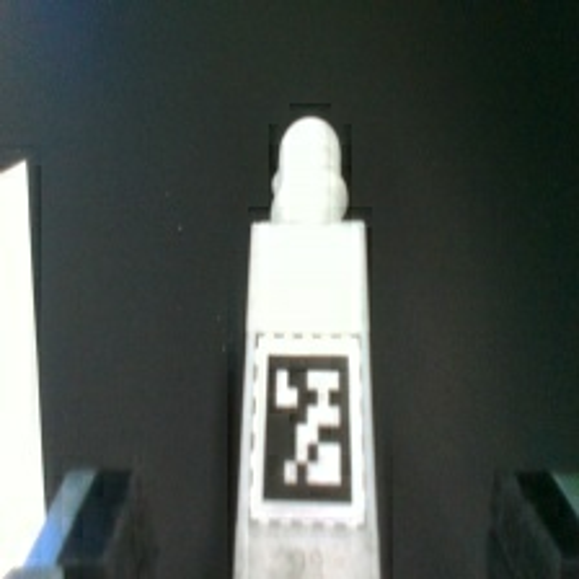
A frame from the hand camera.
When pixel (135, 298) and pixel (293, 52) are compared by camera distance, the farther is pixel (293, 52).
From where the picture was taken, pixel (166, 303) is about 14.0 centimeters away.
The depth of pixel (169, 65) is 17.1 centimeters.
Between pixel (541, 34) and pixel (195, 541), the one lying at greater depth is pixel (541, 34).
